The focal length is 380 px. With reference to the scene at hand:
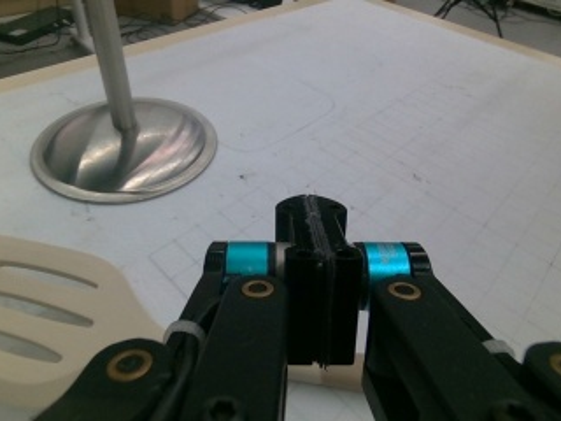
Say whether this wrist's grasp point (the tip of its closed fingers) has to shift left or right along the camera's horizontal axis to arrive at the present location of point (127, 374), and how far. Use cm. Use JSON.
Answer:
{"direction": "left", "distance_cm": 2.6}

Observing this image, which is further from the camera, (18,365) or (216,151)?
(216,151)

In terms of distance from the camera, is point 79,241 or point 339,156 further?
point 339,156

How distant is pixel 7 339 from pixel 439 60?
54.2 cm

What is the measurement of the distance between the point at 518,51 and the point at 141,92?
56.7 cm

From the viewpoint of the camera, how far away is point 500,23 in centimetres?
284.0

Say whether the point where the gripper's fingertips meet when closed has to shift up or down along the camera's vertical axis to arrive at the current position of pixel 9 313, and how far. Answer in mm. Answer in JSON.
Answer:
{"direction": "down", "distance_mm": 40}

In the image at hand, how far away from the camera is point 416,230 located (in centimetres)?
27.9

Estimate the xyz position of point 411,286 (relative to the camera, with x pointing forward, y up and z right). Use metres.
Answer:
(0.069, -0.014, 0.023)

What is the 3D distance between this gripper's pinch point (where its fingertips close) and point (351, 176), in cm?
21.2

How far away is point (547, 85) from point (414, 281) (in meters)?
0.547

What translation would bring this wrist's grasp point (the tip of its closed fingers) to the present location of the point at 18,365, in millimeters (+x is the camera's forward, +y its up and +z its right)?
(44, -59, -118)

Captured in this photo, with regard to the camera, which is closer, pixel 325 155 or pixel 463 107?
pixel 325 155

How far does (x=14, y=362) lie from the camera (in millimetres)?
159

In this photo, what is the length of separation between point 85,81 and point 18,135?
105 millimetres

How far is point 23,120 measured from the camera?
0.331m

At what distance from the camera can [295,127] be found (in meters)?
0.362

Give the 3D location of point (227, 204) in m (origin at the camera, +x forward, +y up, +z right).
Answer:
(0.279, 0.004, -0.039)

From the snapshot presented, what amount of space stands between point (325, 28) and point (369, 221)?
1.269ft

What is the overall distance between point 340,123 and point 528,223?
180mm

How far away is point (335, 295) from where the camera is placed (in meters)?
0.074

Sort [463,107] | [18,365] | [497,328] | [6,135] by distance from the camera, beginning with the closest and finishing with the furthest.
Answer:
[18,365] → [497,328] → [6,135] → [463,107]

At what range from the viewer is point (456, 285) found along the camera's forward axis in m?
0.247

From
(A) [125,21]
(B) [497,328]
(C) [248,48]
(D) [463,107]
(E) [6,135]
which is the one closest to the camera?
(B) [497,328]

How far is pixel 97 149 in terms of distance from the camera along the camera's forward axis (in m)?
0.296

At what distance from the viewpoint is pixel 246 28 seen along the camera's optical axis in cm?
52.8

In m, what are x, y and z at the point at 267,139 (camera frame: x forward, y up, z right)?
(0.343, 0.064, -0.012)
